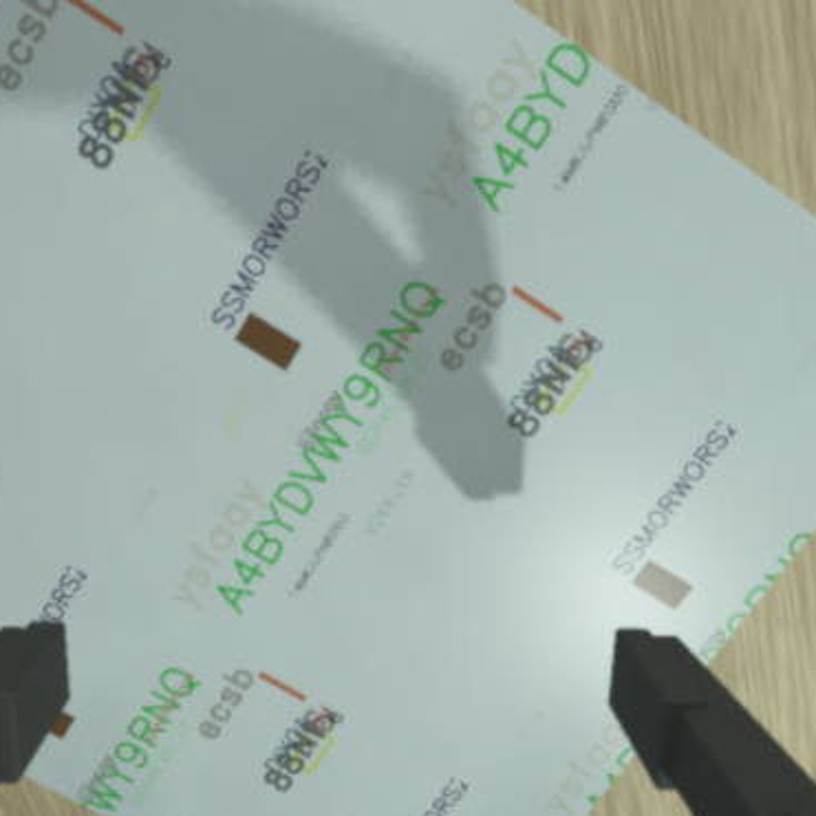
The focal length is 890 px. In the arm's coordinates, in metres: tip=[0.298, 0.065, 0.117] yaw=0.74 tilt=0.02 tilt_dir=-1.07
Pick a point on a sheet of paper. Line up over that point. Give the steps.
Sheet of paper: pixel (237, 382)
Spot straight below the gripper: (342, 562)
Offset right in the image ~ -0.024 m
Offset up in the image ~ 0.042 m
Image right, in the arm's axes = (cos(yaw), sin(yaw)) = (cos(0.74), sin(0.74)) = (0.738, 0.674)
Image up, in the arm's axes = (-sin(yaw), cos(yaw)) = (-0.674, 0.738)
Move = offset right * image right + offset up * image up = -0.024 * (0.738, 0.674) + 0.042 * (-0.674, 0.738) = (-0.046, 0.015) m
New position = tip + move = (0.298, 0.065) + (-0.046, 0.015) = (0.252, 0.080) m
Distance to move = sqrt((-0.046)**2 + 0.015**2) = 0.048 m
Already lined up (within 0.02 m)? 0.048 >= 0.02, so no
